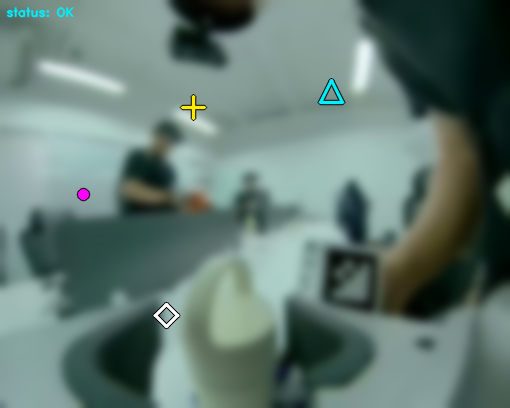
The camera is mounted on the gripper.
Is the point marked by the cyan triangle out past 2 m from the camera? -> yes
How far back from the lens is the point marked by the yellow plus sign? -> 3.34 m
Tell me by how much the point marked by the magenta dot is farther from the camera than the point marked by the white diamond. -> 1.19 m
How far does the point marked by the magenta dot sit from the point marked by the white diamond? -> 2.42 m
